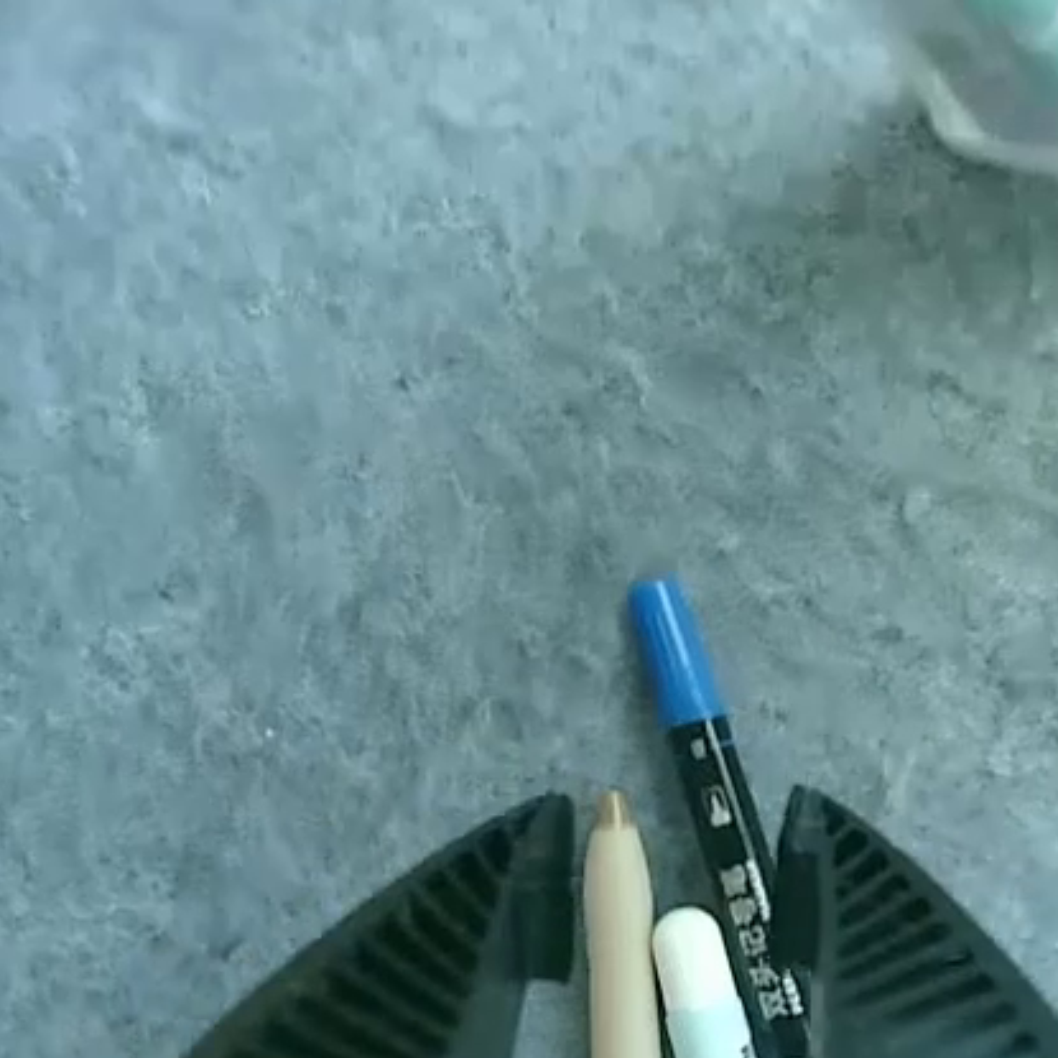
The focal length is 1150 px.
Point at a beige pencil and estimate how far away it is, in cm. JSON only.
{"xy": [623, 1023], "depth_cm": 17.7}
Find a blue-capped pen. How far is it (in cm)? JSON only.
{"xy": [679, 659], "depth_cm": 18.8}
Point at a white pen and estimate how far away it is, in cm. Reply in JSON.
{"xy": [710, 1051], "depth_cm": 17.4}
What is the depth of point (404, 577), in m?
0.20
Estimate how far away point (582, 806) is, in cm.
19.1
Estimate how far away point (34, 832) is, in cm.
18.9
